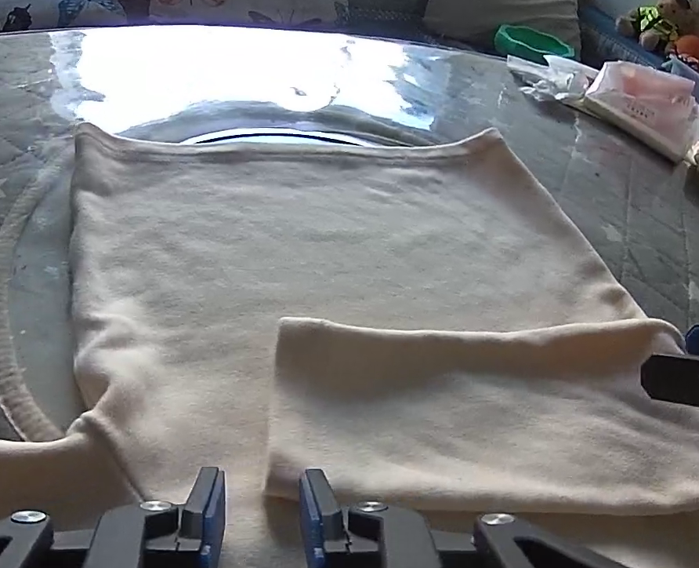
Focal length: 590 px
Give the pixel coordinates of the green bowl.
<534, 42>
